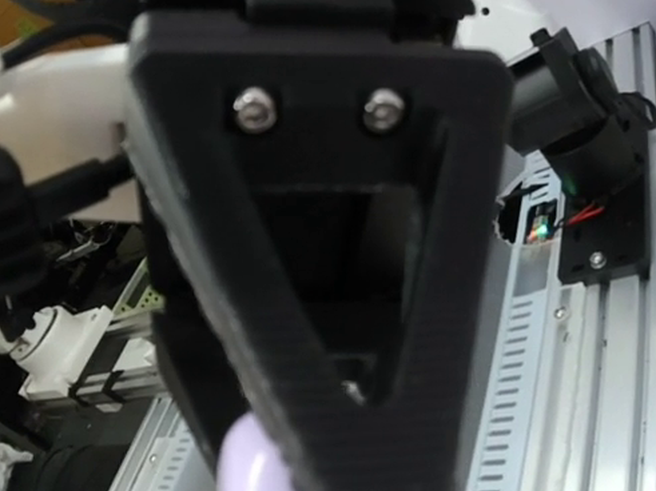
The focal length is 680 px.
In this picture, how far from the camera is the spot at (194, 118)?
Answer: In this image, the depth of the spot at (194, 118) is roughly 0.099 m.
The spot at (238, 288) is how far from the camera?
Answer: The camera sees the spot at (238, 288) at a depth of 0.090 m.
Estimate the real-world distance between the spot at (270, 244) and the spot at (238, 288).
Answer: A string stretched from the spot at (270, 244) to the spot at (238, 288) would measure 0.008 m.
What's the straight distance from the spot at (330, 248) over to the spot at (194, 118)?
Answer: The actual distance between the spot at (330, 248) and the spot at (194, 118) is close to 0.065 m.
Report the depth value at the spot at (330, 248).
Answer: The camera depth at the spot at (330, 248) is 0.157 m.
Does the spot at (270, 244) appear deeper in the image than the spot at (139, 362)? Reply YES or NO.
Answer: NO.
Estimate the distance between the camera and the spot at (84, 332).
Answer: The distance between the lens and the spot at (84, 332) is 0.950 m.
